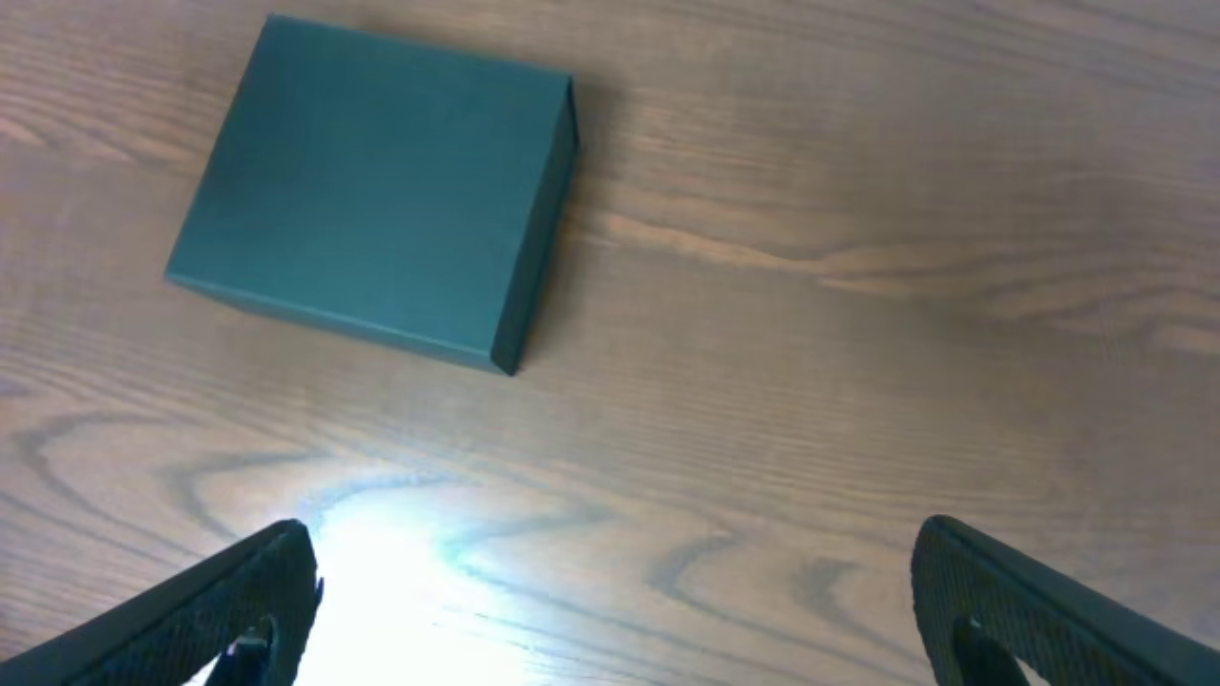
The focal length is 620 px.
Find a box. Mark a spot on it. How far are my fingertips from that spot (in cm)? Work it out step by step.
Where the fingertips would meet: at (603, 567), depth ≈ 9.5 cm
Box: at (370, 221), depth ≈ 36.0 cm
Forward = object depth - fingertip depth = 36.0 - 9.5 = 26.5 cm
Right of the fingertips ≈ -13.6 cm
Down from the fingertips ≈ -10.4 cm
Total distance = sqrt(forward^2 + right^2 + down^2) = sqrt(26.5^2 + (-13.6)^2 + (-10.4)^2) = 31.5 cm
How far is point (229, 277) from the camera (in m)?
0.36
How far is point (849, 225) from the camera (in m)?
0.44
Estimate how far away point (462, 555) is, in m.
0.40
